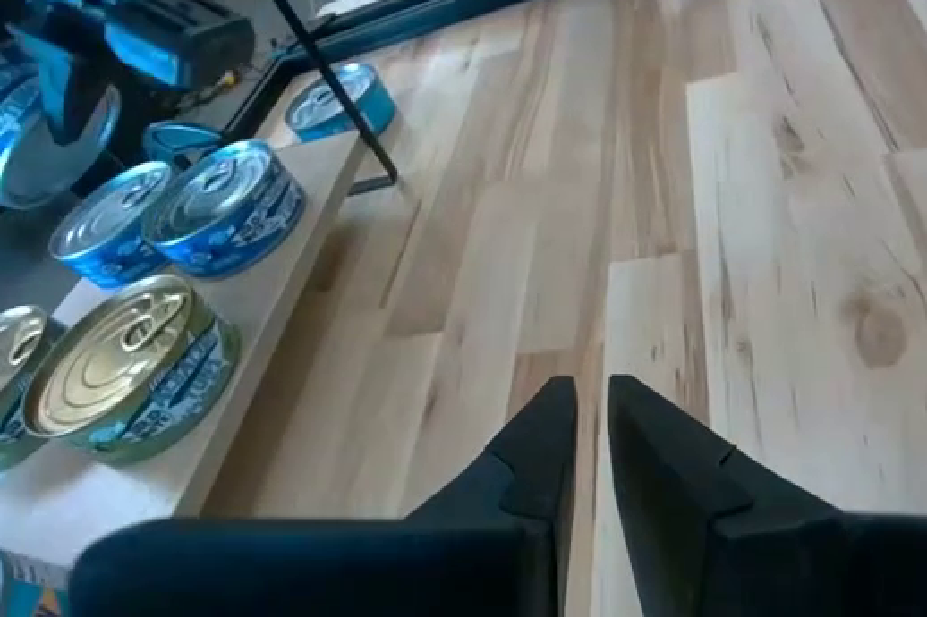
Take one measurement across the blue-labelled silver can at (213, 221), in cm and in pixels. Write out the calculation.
Physical size ≈ 7.7 cm
Endpoints: (167, 256), (283, 169)
Apparent size = sqrt((283 - 167)^2 + (256 - 169)^2) = 145 px
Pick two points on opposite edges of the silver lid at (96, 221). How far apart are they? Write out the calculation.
Physical size ≈ 8.5 cm
Endpoints: (54, 257), (165, 163)
Apparent size = sqrt((165 - 54)^2 + (257 - 163)^2) = 145 px
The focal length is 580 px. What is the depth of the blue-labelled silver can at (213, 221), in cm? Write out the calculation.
Depth = focal length * physical size / apparent size = 580 * 7.7 / 145 = 30.8 cm
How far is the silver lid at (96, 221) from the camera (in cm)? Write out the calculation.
Depth = focal length * physical size / apparent size = 580 * 8.5 / 145 = 34.0 cm
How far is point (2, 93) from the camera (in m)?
0.273
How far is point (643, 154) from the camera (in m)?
0.338
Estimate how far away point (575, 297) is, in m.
0.288
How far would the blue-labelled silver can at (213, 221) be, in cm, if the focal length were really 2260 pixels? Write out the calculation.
Depth = focal length * physical size / apparent size = 2260 * 7.7 / 145 = 120.0 cm
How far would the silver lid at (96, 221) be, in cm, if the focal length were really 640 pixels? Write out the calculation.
Depth = focal length * physical size / apparent size = 640 * 8.5 / 145 = 37.5 cm
